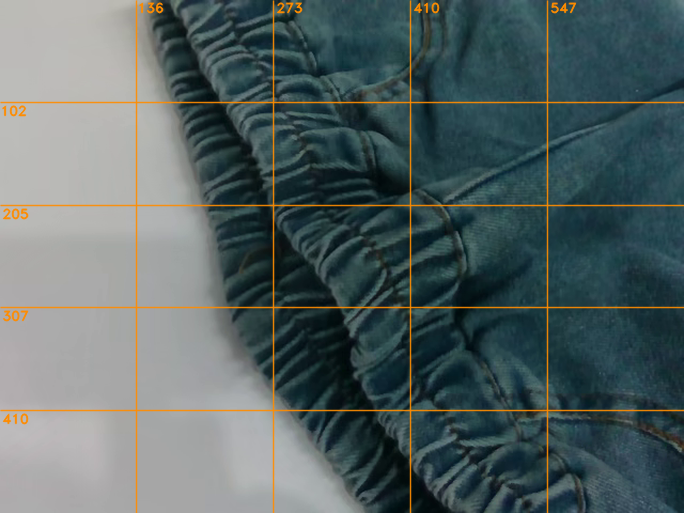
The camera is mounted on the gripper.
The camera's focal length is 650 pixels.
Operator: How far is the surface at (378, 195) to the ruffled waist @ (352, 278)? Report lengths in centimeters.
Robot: ~3.9cm
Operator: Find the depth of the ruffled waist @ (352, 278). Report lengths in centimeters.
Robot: ~20.3cm
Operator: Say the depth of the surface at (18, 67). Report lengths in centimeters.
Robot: ~22.5cm
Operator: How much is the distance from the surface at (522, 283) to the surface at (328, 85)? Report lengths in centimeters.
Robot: ~10.0cm
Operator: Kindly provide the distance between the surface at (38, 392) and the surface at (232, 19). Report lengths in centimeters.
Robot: ~14.1cm
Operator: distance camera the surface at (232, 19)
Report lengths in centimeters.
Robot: ~23.5cm
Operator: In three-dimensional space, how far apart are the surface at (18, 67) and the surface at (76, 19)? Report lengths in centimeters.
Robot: ~2.8cm
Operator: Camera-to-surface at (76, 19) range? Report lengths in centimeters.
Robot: ~23.7cm
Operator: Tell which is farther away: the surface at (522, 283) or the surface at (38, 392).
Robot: the surface at (522, 283)
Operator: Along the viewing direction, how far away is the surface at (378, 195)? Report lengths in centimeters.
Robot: ~22.8cm
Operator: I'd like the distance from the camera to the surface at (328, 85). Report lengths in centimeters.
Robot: ~23.9cm
